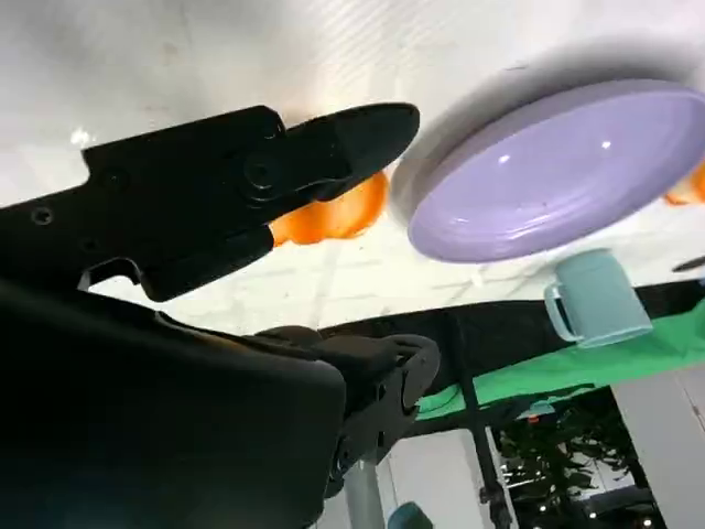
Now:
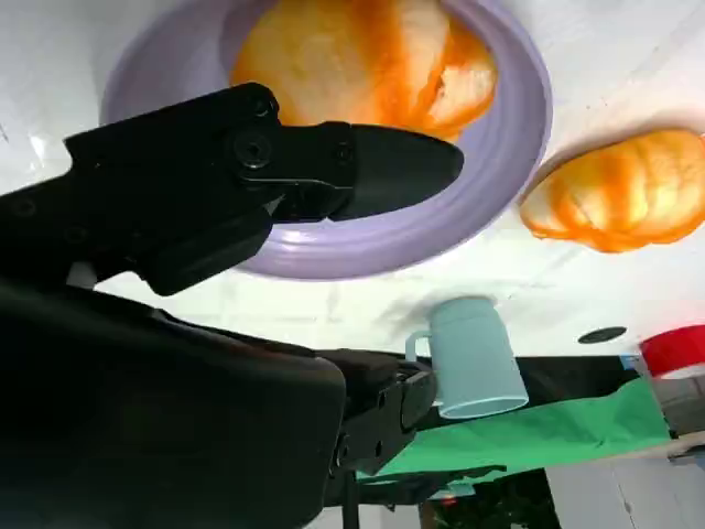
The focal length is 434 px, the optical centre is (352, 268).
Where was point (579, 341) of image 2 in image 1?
[673, 271]
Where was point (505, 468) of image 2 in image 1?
[592, 385]
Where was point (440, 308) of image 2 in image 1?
[565, 262]
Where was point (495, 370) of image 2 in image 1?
[619, 307]
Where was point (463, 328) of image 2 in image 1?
[589, 277]
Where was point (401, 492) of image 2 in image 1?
[491, 415]
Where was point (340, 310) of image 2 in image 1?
[485, 274]
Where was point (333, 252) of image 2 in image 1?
[509, 239]
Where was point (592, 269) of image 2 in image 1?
[699, 216]
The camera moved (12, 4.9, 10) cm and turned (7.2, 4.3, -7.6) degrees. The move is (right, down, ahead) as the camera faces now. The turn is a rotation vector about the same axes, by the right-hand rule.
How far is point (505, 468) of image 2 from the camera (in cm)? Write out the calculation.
In image 1: (592, 385)
Lens distortion: small
With the camera's turn undone = (592, 385) rotated by (-7.2, -4.3, 7.6) degrees = (540, 470)
Parallax in x = 540 - 505 = 35 px
Pixels from centre = 540 - 352 = 188 px
Depth = (focal length * move right - pixels from centre * move ahead) / parallax = (434 * 12 - 188 * 10) / 35 = (5208 - 1880) / 35 = 3328 / 35 = 95.1 cm
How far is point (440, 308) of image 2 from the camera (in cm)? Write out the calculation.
In image 1: (565, 262)
Lens distortion: small
With the camera's turn undone = (565, 262) rotated by (-7.2, -4.3, 7.6) degrees = (523, 341)
Parallax in x = 523 - 440 = 83 px
Pixels from centre = 523 - 352 = 171 px
Depth = (focal length * move right - pixels from centre * move ahead) / parallax = (434 * 12 - 171 * 10) / 83 = (5208 - 1710) / 83 = 3498 / 83 = 42.1 cm
